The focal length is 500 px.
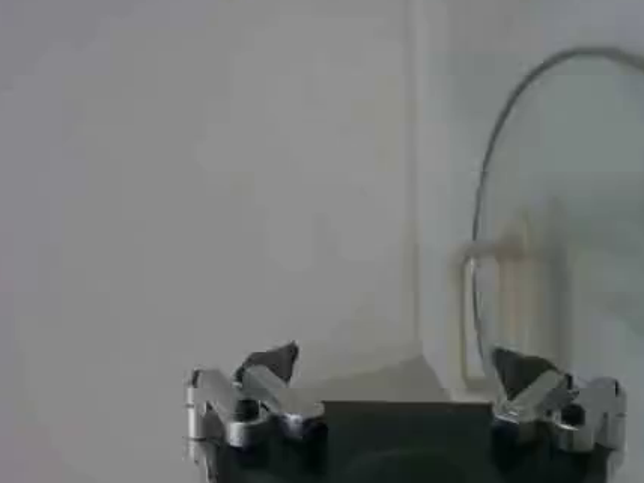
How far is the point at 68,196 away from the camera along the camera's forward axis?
65.1 cm

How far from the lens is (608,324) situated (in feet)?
0.822

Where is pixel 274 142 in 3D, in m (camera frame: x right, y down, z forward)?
(-0.059, -0.127, 0.642)

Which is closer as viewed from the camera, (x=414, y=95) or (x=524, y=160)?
(x=524, y=160)

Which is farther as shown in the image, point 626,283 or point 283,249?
point 283,249

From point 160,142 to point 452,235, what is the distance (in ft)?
1.248

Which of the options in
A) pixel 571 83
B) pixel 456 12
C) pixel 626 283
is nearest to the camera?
pixel 626 283

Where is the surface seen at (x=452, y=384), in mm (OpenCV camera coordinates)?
(152, 165, 564)

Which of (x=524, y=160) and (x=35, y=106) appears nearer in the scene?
(x=524, y=160)

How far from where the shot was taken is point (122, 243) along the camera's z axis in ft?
2.178

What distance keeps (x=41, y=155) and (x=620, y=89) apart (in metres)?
0.642

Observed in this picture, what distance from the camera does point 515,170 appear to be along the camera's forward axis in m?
0.339

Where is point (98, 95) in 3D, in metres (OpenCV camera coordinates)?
(-0.269, -0.178, 0.628)

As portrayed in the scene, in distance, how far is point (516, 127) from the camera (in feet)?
1.079

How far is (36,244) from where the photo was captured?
66.2 cm

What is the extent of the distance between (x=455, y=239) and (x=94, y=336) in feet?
1.608

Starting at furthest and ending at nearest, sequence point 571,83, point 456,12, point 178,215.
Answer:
1. point 178,215
2. point 456,12
3. point 571,83

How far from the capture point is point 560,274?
293mm

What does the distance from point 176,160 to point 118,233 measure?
4.79 inches

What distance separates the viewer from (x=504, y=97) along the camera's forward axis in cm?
34.2

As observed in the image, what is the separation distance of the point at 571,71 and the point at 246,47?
455 millimetres

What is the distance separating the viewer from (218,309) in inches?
26.85

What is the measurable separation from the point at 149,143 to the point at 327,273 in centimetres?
27.8
